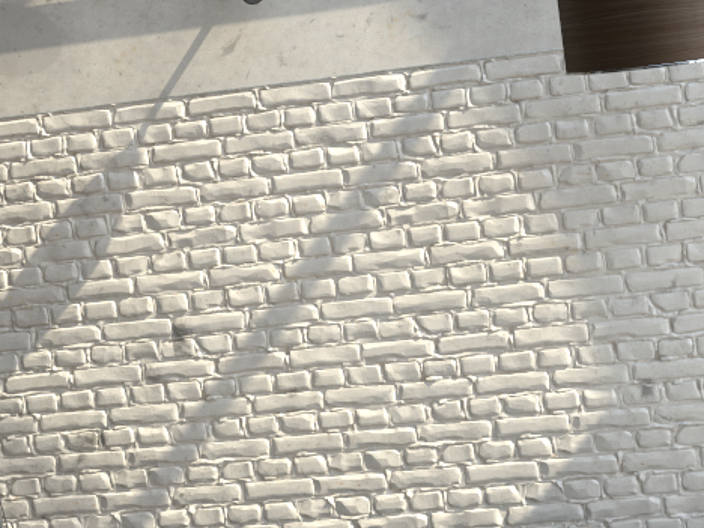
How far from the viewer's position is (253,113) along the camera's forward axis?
4.72 metres

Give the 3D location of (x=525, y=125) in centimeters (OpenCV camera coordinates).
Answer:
(59, -47, 452)

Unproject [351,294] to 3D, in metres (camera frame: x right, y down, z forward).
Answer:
(0.00, 0.10, 4.75)

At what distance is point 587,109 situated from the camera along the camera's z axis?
4.46 meters

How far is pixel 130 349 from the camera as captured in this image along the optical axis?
497 cm

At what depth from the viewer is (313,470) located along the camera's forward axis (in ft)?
16.1

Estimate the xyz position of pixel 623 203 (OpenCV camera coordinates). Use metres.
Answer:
(0.92, -0.20, 4.50)

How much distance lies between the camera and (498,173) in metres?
4.57

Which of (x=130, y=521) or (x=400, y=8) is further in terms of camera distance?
(x=130, y=521)

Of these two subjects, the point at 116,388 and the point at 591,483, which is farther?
the point at 116,388

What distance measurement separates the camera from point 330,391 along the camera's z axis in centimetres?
484

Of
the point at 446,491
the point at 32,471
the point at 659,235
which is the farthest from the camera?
the point at 32,471

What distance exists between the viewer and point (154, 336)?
4943 millimetres

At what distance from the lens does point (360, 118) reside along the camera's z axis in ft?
15.2

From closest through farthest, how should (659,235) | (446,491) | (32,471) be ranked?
(659,235), (446,491), (32,471)

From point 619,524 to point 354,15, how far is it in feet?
6.50

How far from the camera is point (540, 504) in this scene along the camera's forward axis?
4.75m

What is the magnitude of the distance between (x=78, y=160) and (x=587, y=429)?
6.71 ft

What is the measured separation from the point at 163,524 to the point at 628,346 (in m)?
1.81

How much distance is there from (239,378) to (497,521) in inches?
40.9

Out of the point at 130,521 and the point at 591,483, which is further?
the point at 130,521

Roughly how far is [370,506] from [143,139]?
1.54 meters

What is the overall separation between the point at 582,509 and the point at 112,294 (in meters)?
1.84
